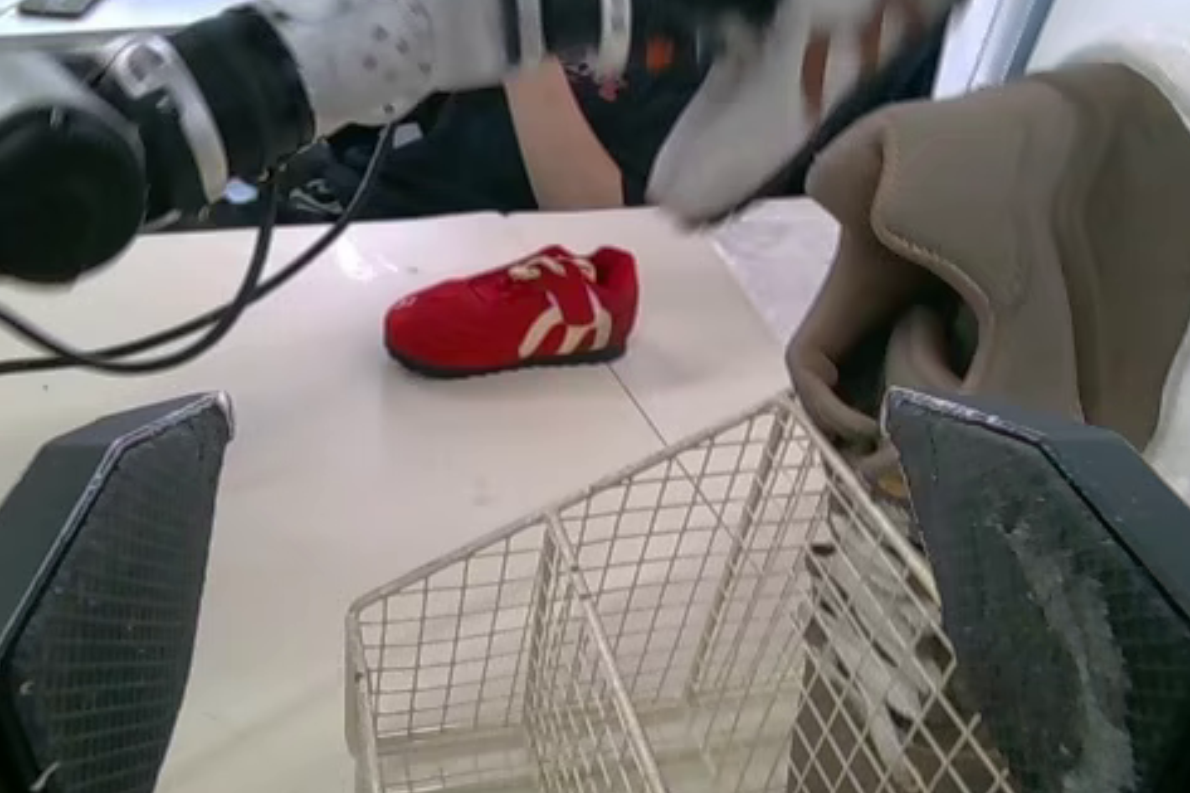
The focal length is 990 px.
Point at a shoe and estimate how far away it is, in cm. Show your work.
Position in the image: (557, 308)
Endpoints: (386, 325), (636, 298)
Size in the image = sqrt((636 - 386)^2 + (325 - 298)^2) = 251 px
Real size ≈ 15.8 cm
Distance = focal length * real size / size in the image = 990 * 15.8 / 251 = 62.3 cm
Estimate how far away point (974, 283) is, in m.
0.217
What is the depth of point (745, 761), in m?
0.404
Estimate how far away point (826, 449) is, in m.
0.290
